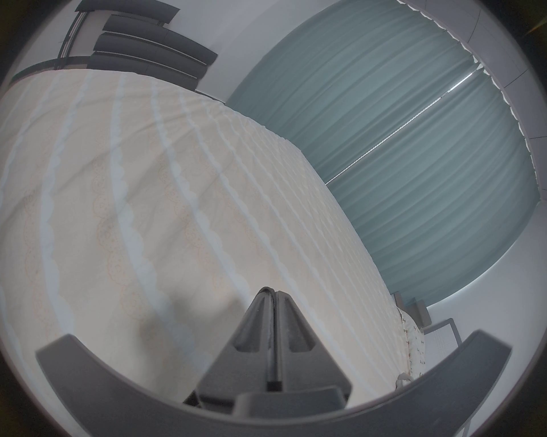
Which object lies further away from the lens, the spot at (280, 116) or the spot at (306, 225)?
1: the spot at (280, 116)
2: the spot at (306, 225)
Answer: 1: the spot at (280, 116)
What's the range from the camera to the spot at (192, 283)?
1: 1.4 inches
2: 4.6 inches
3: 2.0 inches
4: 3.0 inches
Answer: 2: 4.6 inches
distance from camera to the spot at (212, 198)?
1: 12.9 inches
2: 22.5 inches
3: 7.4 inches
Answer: 3: 7.4 inches
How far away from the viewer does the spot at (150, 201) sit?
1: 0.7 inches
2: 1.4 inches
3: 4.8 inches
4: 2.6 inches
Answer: 3: 4.8 inches
